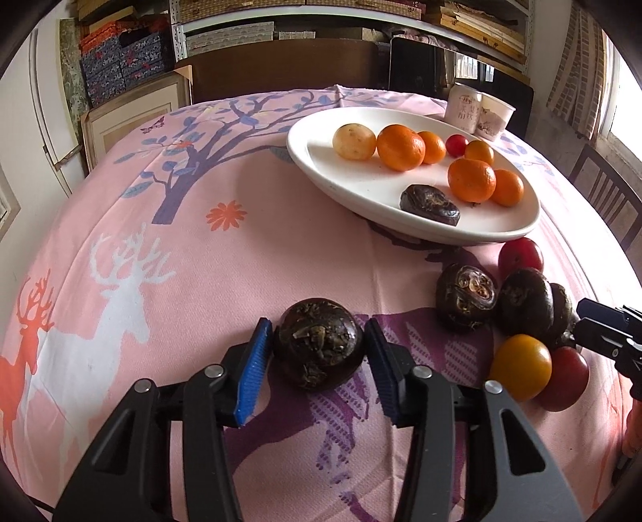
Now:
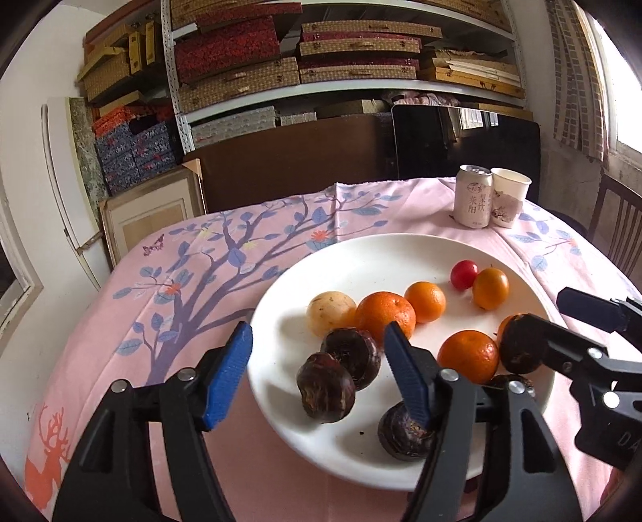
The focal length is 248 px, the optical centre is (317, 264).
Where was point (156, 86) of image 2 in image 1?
[150, 3]
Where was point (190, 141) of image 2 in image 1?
[184, 49]
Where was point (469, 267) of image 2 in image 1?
[461, 139]
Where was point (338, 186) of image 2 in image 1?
[338, 86]
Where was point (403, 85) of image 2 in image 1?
[406, 22]
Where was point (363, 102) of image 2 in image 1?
[363, 30]
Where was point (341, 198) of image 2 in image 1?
[342, 93]
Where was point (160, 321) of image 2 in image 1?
[173, 164]
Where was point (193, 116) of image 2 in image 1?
[190, 26]
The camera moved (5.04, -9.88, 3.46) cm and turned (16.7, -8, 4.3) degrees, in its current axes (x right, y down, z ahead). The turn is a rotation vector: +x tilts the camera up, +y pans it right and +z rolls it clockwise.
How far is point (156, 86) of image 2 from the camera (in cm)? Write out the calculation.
In image 1: (150, 3)
Lens distortion: too large to triangulate
Estimated depth: about 93.1 cm
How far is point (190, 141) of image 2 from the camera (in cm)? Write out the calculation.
In image 1: (184, 49)
Lens distortion: too large to triangulate
Estimated depth: about 92.5 cm
